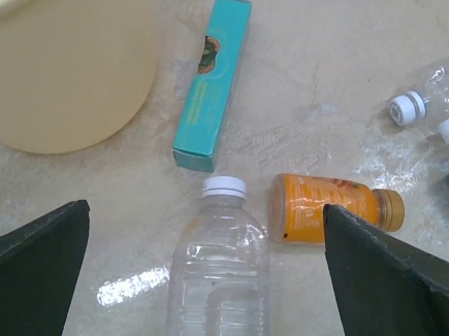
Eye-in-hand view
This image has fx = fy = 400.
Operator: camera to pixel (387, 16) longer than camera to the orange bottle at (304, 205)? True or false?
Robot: True.
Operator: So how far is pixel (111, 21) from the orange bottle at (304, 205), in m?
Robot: They're about 0.213 metres apart.
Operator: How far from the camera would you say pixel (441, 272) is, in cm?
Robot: Around 8.5 centimetres.
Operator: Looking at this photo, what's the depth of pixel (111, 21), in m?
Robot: About 0.288 metres.
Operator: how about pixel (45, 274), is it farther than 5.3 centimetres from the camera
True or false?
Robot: True.
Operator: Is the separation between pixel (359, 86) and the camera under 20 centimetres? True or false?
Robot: False.
